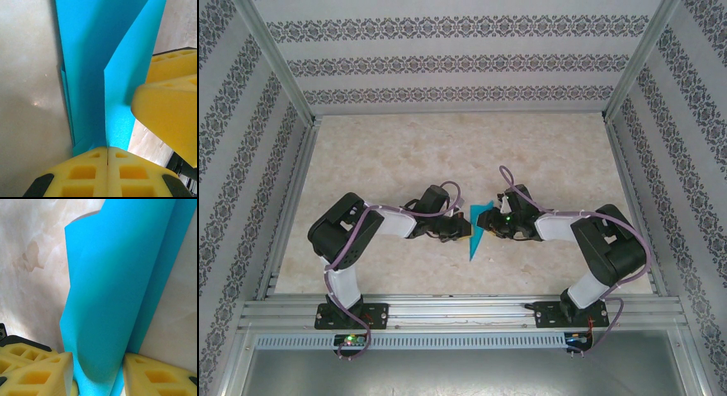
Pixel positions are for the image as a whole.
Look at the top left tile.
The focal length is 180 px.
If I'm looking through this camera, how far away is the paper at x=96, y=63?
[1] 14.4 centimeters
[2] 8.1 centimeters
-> 2
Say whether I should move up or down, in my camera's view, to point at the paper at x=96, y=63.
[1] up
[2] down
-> 1
